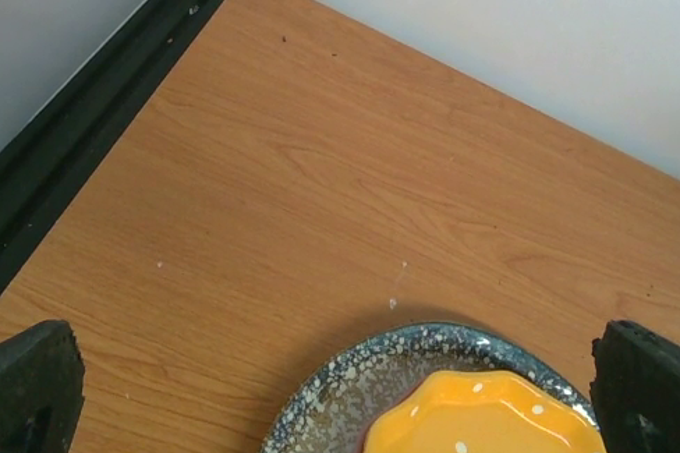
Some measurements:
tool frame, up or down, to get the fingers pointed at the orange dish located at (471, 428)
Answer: down
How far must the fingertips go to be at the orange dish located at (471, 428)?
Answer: 10.4 inches
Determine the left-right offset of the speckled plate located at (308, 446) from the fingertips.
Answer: left 0.6 inches
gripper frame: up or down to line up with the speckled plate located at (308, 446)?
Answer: down
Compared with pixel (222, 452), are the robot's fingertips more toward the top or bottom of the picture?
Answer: top
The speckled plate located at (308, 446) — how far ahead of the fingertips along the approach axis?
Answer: 5.1 inches
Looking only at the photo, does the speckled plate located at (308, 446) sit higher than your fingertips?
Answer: no
